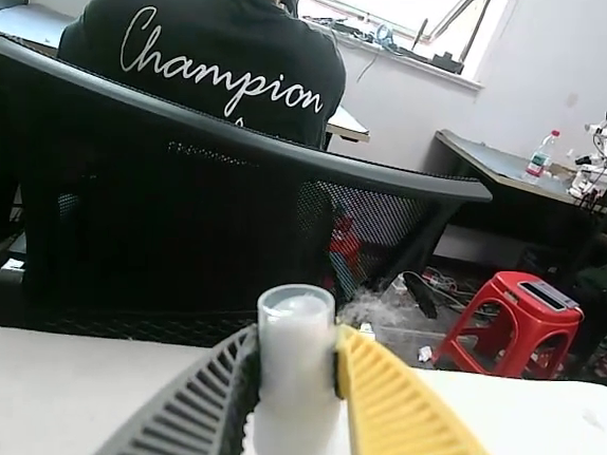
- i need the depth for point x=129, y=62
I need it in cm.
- 72.0 centimetres from the camera.
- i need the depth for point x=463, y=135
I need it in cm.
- 231.8 centimetres from the camera.
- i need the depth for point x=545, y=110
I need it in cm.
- 230.0 centimetres from the camera.
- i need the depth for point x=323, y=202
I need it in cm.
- 54.9 centimetres from the camera.
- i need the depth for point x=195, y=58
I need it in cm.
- 71.7 centimetres from the camera.
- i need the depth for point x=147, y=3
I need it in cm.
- 70.3 centimetres from the camera.
